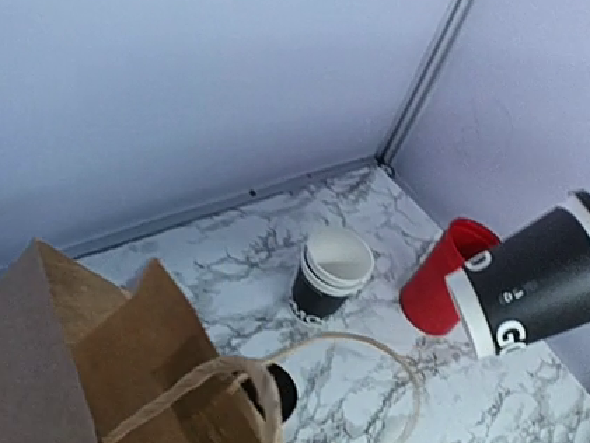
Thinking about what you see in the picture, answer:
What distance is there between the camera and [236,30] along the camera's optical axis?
55.1cm

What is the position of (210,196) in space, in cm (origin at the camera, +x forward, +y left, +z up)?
(76.1, 13.7, 4.0)

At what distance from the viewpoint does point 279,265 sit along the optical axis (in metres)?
0.703

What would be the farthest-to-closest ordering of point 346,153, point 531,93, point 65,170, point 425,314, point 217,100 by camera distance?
point 346,153, point 531,93, point 425,314, point 217,100, point 65,170

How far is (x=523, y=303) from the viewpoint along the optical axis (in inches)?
10.40

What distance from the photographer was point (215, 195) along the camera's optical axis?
0.765 meters

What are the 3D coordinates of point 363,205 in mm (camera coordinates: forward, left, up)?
(862, -126, 30)

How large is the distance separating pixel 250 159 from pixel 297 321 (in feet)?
0.905

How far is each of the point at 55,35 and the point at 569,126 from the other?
0.763 meters

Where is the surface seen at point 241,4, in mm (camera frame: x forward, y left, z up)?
(528, 61, 261)

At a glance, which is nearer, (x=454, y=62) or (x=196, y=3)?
(x=196, y=3)

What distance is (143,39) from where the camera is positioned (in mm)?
480

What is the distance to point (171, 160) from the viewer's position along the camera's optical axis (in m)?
0.646

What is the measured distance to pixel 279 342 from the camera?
61.1 cm

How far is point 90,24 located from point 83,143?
0.155 metres

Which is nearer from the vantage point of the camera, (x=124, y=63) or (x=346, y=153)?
(x=124, y=63)

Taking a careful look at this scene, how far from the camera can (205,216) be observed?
0.731m

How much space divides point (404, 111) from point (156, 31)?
591 millimetres

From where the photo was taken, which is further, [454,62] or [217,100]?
[454,62]

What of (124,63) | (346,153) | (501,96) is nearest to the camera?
(124,63)

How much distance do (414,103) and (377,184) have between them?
18.3cm

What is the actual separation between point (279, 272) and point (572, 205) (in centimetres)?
47.7

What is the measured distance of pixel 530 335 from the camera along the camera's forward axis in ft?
0.887
